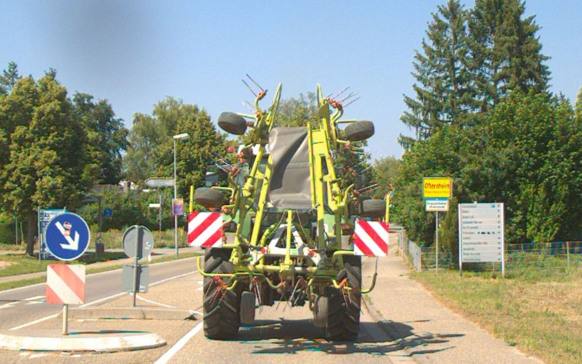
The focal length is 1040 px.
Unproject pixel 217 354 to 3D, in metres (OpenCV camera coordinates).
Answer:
(-0.96, 2.15, 13.55)

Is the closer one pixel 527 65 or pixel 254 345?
pixel 254 345

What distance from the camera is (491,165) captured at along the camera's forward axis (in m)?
38.9

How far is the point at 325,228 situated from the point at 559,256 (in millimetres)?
26356

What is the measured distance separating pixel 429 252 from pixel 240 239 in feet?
89.7

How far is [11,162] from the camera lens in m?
56.5

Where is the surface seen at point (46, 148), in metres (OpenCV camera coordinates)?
(-13.35, -1.73, 56.95)

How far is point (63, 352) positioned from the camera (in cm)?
1317

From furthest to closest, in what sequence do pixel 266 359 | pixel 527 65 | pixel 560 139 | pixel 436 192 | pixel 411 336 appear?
pixel 527 65 > pixel 560 139 > pixel 436 192 > pixel 411 336 > pixel 266 359

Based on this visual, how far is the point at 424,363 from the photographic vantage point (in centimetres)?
1268

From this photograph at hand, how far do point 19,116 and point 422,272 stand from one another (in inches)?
1249

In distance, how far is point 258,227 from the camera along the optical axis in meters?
13.3

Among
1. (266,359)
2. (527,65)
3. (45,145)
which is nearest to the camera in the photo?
(266,359)

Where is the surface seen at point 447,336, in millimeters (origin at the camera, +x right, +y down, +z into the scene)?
(2370, 2218, 15610)

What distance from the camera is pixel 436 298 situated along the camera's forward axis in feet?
77.7

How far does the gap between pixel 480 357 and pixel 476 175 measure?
27284 mm

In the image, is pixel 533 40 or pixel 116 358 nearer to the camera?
pixel 116 358

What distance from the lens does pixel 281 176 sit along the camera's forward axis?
41.5 ft

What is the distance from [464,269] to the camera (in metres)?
36.0

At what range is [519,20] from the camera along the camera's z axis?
80441mm

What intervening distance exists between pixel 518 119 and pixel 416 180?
473 centimetres

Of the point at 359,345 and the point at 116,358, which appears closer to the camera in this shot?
the point at 116,358

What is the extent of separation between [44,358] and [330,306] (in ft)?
12.1
